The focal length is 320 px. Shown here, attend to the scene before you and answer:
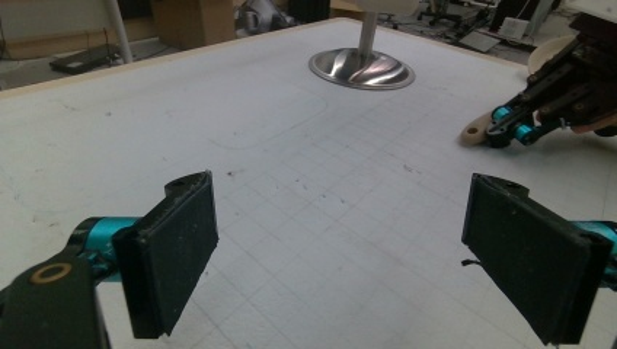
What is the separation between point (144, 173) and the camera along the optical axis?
23.9 centimetres

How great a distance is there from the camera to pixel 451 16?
10.149ft

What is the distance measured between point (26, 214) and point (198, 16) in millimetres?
2122

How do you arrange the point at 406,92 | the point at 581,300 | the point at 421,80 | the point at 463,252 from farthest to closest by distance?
the point at 421,80 > the point at 406,92 > the point at 463,252 > the point at 581,300

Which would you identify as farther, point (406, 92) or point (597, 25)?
point (406, 92)

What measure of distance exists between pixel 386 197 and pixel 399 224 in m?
0.028

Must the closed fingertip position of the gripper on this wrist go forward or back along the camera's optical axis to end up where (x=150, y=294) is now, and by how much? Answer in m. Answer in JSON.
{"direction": "back", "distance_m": 0.049}

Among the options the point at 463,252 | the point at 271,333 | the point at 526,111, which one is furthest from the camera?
the point at 526,111

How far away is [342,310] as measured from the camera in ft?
0.544

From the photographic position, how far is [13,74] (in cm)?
177.6

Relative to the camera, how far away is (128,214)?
0.677 feet

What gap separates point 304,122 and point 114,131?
174mm

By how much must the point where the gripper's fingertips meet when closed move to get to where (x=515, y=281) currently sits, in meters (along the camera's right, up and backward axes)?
(0.039, -0.018, 0.040)

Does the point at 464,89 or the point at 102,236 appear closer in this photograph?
the point at 102,236

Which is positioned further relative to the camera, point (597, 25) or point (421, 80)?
point (421, 80)

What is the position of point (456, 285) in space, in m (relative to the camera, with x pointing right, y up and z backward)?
(0.085, -0.065, -0.182)

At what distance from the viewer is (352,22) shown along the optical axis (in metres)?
0.654

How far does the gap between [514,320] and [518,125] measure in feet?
0.613

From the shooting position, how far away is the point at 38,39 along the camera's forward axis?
1811mm

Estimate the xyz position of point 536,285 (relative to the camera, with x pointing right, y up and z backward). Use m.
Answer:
(0.049, -0.024, -0.067)

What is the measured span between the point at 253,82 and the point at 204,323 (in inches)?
11.64

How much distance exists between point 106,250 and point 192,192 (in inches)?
0.91

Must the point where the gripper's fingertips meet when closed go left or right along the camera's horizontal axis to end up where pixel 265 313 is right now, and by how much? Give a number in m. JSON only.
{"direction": "left", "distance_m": 0.032}

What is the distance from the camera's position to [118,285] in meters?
0.167

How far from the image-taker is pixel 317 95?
1.206 ft

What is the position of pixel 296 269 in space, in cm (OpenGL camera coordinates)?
(-0.8, -5.6, -18.3)

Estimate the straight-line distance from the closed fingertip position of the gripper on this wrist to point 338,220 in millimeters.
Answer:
106
